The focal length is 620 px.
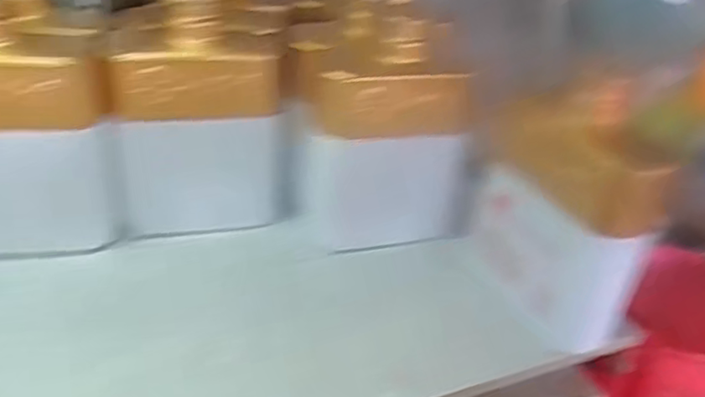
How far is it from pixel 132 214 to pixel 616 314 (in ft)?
1.092

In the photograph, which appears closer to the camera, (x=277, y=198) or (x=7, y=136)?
(x=7, y=136)

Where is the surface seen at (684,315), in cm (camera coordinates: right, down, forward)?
(28.6, 10.1, 53.2)

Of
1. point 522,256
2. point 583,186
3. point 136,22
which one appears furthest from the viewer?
point 136,22

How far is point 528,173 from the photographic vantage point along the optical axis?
0.385 meters

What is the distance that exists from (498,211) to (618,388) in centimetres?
17.7

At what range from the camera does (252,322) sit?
1.506ft

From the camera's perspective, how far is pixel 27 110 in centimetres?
38.2

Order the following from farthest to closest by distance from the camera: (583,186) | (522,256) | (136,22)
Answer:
(136,22) → (522,256) → (583,186)

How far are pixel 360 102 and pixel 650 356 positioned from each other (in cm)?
27.6

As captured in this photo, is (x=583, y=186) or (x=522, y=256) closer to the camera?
(x=583, y=186)

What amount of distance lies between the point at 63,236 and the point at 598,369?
39.8 cm

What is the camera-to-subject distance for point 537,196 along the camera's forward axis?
1.248 feet

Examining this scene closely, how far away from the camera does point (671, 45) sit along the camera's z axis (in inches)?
23.34

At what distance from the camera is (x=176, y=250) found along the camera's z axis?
1.480ft

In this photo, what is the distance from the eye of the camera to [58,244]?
0.428 metres

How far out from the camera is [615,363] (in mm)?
456

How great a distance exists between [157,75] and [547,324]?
0.292 meters

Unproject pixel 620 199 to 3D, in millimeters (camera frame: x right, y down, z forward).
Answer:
(149, 1, 345)

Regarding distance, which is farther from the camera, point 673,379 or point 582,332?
point 673,379

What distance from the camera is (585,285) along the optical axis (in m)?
0.369

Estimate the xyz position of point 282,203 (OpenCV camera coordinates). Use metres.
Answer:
(-0.054, 0.004, 0.483)
